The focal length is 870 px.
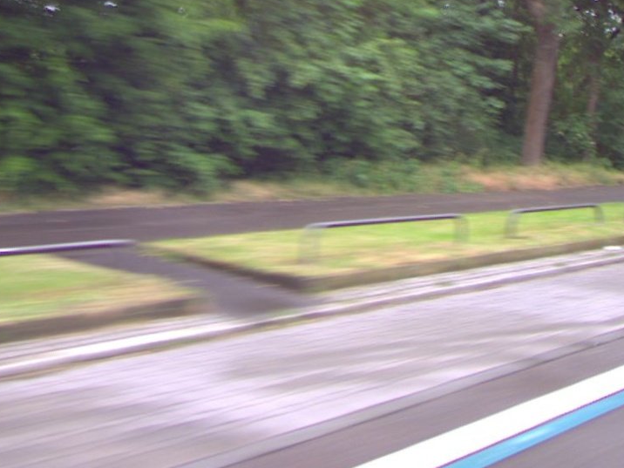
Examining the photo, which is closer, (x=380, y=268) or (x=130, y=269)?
(x=130, y=269)

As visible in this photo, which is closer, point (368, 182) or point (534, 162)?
point (368, 182)

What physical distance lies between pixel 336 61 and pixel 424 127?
522 centimetres

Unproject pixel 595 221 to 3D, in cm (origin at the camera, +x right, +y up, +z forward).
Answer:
(432, 23, 1442)

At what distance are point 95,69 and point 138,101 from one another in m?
2.17

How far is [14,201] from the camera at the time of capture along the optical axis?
12.5m

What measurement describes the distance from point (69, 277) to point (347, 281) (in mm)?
2902

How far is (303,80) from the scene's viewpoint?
58.0ft

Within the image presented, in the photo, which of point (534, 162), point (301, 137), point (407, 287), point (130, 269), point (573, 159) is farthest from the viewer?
point (573, 159)

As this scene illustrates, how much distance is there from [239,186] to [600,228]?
622 centimetres

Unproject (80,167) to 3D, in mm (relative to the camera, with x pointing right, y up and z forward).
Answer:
(-3607, 973, 13125)

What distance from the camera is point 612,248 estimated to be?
1304cm

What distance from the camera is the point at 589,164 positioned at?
27.9 meters

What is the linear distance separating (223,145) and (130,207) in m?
3.31

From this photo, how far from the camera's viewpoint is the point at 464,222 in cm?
1352

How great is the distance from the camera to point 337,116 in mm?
18795

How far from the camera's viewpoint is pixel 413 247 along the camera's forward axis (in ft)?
34.3

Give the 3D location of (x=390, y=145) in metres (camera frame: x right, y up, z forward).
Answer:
(1.64, 1.85, 18.95)

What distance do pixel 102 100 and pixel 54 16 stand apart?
242cm

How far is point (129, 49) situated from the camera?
13991mm

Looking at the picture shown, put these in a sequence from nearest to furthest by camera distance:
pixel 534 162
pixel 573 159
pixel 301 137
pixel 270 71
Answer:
pixel 270 71, pixel 301 137, pixel 534 162, pixel 573 159

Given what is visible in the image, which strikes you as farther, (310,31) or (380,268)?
(310,31)

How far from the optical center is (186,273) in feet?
29.6
